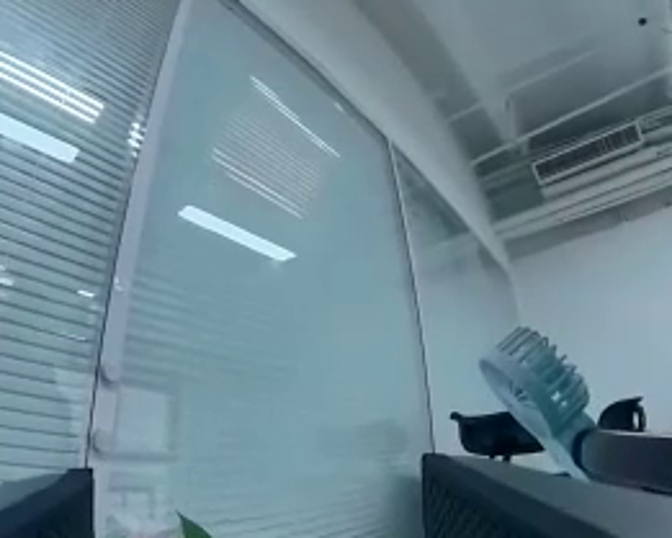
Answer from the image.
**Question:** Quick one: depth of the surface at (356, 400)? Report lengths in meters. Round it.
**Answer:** about 0.96 meters

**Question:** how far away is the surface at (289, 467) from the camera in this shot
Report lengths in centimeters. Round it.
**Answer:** about 71 centimeters

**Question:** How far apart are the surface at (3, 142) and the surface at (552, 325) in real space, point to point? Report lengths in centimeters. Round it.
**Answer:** about 377 centimeters

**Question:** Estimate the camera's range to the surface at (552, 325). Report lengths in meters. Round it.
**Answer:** about 3.27 meters

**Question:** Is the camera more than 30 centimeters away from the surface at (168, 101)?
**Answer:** yep

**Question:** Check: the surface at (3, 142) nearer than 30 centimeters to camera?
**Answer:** nope

